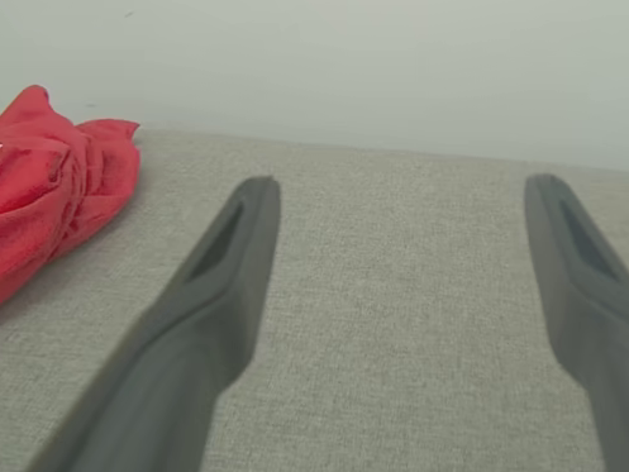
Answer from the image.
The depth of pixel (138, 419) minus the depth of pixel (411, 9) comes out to -53.1 centimeters.
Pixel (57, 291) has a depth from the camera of 34.8 centimeters.
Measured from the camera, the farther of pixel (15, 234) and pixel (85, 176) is pixel (85, 176).
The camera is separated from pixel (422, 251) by 36.0 centimeters.
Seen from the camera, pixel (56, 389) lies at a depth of 29.5 centimeters.
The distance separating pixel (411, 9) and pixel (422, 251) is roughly 34.2 centimeters.
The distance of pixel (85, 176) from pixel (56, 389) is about 14.0 centimeters.
